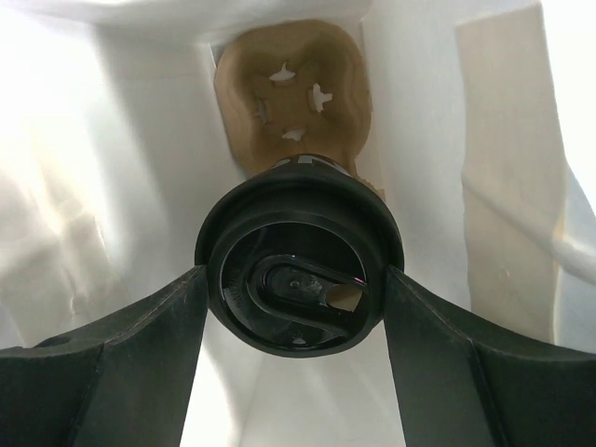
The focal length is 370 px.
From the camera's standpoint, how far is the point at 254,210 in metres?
0.135

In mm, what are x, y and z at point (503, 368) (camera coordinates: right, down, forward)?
(34, 23, 60)

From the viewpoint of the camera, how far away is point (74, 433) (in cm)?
6.4

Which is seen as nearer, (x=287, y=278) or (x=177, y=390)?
(x=177, y=390)

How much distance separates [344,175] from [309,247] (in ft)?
0.103

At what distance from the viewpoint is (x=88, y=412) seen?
0.210ft

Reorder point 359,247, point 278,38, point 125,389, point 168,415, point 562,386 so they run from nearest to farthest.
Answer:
point 562,386, point 125,389, point 168,415, point 359,247, point 278,38

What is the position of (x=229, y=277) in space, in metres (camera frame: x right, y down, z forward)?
(-0.027, 0.020, 0.144)

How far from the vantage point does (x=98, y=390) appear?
2.63 inches

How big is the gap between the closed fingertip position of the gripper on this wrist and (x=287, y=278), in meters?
0.006

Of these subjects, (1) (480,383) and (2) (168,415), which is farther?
(2) (168,415)

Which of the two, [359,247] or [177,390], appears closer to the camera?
[177,390]

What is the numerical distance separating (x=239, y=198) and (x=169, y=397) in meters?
0.072

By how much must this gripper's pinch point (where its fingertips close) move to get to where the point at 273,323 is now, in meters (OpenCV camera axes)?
(-0.009, 0.021, 0.002)

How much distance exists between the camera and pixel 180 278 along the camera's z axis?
125 millimetres

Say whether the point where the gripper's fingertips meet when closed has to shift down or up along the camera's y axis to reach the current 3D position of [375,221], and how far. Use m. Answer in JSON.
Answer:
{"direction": "up", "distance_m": 0.022}

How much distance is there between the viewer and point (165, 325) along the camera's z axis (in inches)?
3.89

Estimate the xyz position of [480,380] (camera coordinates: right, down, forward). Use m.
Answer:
(0.034, 0.029, 0.068)

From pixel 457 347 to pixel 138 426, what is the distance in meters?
0.074

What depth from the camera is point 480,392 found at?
68 millimetres

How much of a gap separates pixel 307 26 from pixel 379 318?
0.171 metres

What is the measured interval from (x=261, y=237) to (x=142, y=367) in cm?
6.5

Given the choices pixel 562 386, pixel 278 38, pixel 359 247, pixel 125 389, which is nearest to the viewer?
pixel 562 386

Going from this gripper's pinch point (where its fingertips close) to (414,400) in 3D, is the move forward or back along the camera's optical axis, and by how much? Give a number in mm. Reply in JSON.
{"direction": "back", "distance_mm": 43}

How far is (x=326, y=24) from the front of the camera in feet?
0.707

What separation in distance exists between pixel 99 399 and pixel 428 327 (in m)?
0.076

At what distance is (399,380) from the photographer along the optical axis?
12.2cm
